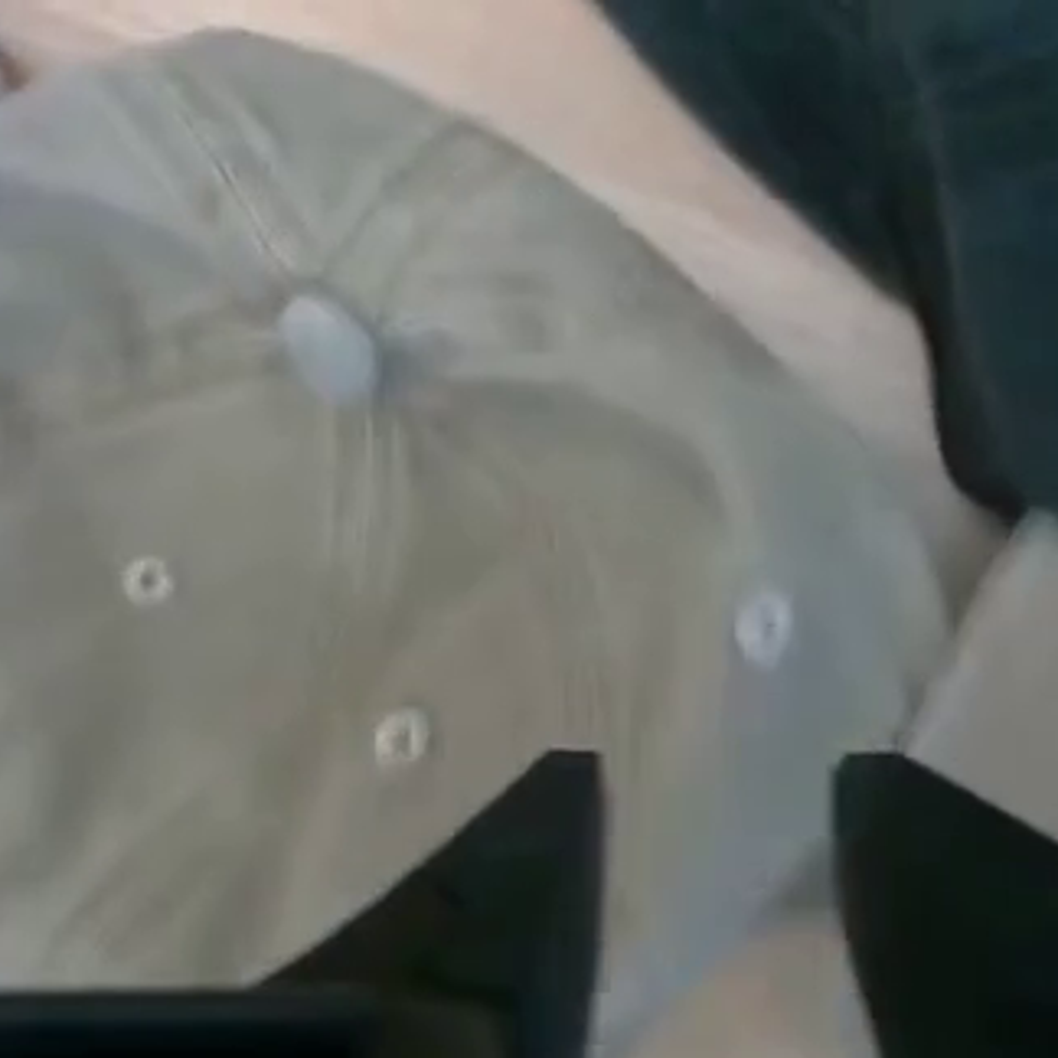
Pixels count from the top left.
Toward the tan hat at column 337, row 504, the top button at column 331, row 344 must move in the image in this vertical direction: down.
For horizontal centring in the image, the top button has to move to the right.
